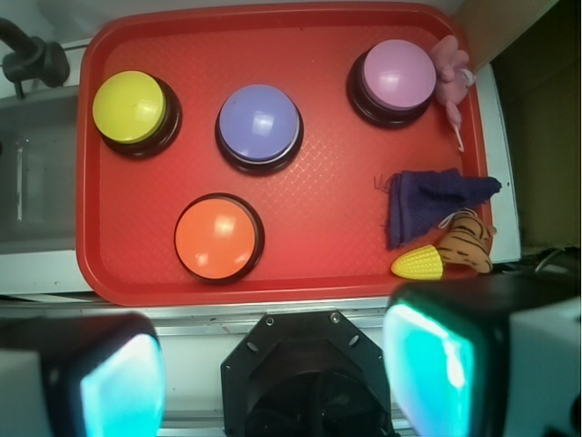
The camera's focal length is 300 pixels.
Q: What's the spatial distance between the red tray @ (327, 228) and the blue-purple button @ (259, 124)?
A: ~11.8 cm
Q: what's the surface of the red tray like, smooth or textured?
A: It's textured, with a fine repeating raised pattern.
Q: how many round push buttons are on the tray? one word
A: Four
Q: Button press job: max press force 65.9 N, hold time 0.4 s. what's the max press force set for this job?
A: 65.9 N
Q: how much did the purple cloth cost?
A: Can't tell the price of the cloth from a photo.
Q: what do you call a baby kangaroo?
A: A joey
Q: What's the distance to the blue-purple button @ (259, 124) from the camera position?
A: ~26.6 cm
